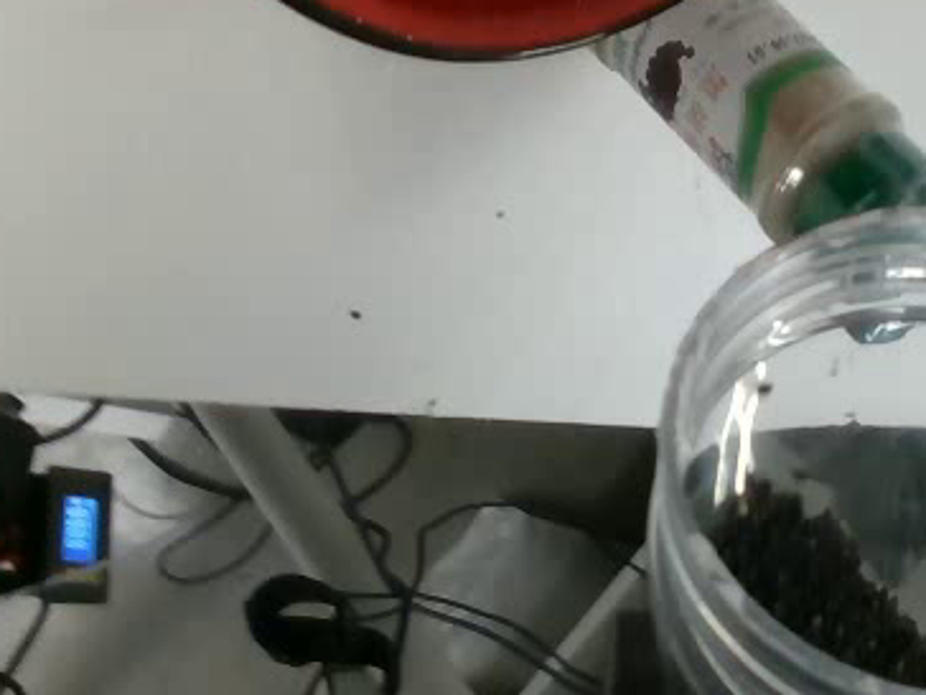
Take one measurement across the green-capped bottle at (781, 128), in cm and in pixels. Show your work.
Actual size ≈ 3.4 cm
Opposite edges: (726, 182), (845, 67)
Size in the image = √((845 − 726)² + (182 − 67)²) = 165 px
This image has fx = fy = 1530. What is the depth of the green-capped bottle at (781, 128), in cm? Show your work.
Depth = focal length × actual size / size in the image = 1530 × 3.4 / 165 = 31.5 cm
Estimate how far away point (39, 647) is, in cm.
131.7
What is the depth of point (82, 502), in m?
0.745
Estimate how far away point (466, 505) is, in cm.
152.9
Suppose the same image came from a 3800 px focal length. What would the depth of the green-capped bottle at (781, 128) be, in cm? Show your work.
Depth = focal length × actual size / size in the image = 3800 × 3.4 / 165 = 78.3 cm
